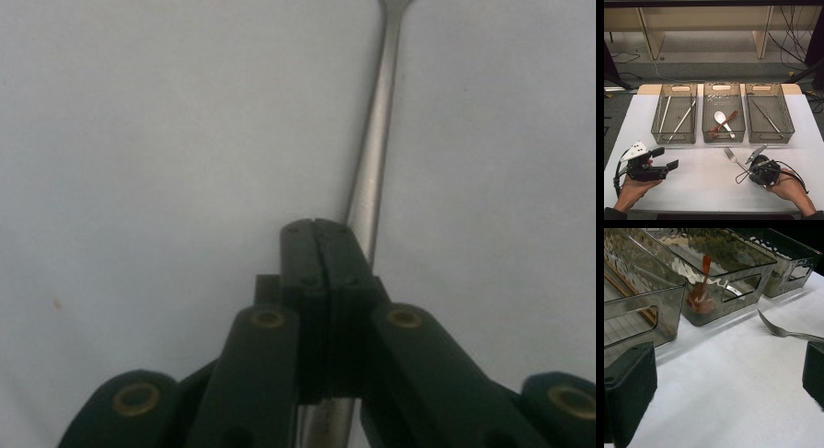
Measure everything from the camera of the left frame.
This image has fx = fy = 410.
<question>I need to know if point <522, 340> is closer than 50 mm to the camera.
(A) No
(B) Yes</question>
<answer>A</answer>
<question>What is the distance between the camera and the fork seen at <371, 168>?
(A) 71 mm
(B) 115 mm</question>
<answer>B</answer>
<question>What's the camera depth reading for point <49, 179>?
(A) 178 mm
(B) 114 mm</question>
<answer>B</answer>
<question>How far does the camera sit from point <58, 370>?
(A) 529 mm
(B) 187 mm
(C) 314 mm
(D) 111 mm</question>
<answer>D</answer>
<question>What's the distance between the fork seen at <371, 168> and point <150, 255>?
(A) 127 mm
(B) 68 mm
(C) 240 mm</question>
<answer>B</answer>
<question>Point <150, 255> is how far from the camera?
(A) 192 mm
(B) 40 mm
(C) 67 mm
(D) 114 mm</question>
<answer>D</answer>
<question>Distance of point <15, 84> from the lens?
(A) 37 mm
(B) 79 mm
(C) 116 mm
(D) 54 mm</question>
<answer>C</answer>
